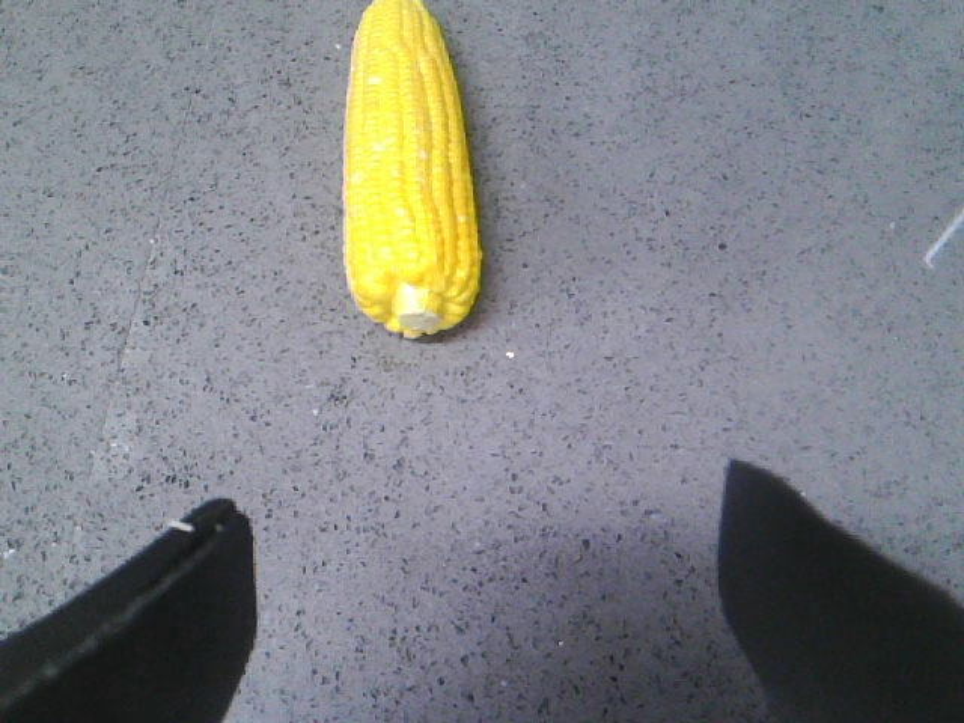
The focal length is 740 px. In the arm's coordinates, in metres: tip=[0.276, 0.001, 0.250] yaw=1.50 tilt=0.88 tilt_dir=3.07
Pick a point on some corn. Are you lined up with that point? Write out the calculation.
Corn: pixel (410, 167)
Spot straight below the gripper: (502, 662)
Gap right in the image: about -0.027 m
Gap up in the image: about 0.159 m
Image right, in the arm's axes = (cos(yaw), sin(yaw)) = (cos(1.50), sin(1.50)) = (0.071, 0.997)
Image up, in the arm's axes = (-sin(yaw), cos(yaw)) = (-0.997, 0.071)
Move = gap right * image right + gap up * image up = -0.027 * (0.071, 0.997) + 0.159 * (-0.997, 0.071) = (-0.160, -0.016) m
New position = tip + move = (0.276, 0.001) + (-0.160, -0.016) = (0.116, -0.015) m
Length of the move = sqrt((-0.160)^2 + (-0.016)^2) = 0.161 m
Lined up (within 0.02 m)? 0.161 >= 0.02, so no
